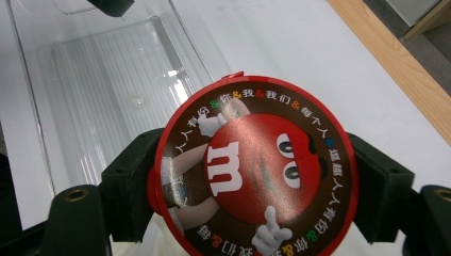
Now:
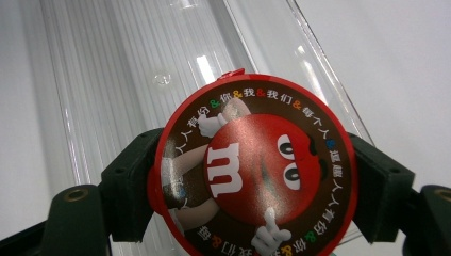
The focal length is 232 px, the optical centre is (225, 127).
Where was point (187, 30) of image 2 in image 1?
[151, 66]
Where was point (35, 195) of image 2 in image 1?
[57, 177]
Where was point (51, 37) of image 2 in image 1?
[59, 77]
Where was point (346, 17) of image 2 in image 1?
[256, 51]
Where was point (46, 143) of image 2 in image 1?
[61, 145]
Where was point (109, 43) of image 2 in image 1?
[98, 78]
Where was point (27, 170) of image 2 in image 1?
[50, 162]
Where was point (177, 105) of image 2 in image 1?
[146, 114]
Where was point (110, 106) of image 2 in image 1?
[102, 118]
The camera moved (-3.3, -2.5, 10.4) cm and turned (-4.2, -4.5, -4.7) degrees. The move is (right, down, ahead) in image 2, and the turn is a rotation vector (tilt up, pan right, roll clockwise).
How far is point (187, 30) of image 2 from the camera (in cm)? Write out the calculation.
Same point in image 1: (151, 66)
Lens distortion: small
Without the rotation = (151, 66) rotated by (4.2, 4.5, 4.7) degrees = (175, 44)
Disparity in y = 44 - 30 = 14 px
Pixels from centre = 44 - 127 = -83 px
Depth = (focal length * move down - pixels from centre * move ahead) / disparity = (232 * (-2.5) - (-83) * 10.4) / 14 = (-580 - (-863.2)) / 14 = 283.2 / 14 = 20.2 cm
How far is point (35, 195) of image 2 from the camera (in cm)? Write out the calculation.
Same point in image 1: (57, 177)
Lens distortion: small
Without the rotation = (57, 177) rotated by (4.2, 4.5, 4.7) degrees = (82, 145)
Disparity in y = 145 - 195 = -50 px
Pixels from centre = 145 - 127 = 18 px
Depth = (focal length * move down - pixels from centre * move ahead) / disparity = (232 * (-2.5) - 18 * 10.4) / (-50) = (-580 - 187.2) / (-50) = -767.2 / (-50) = 15.3 cm
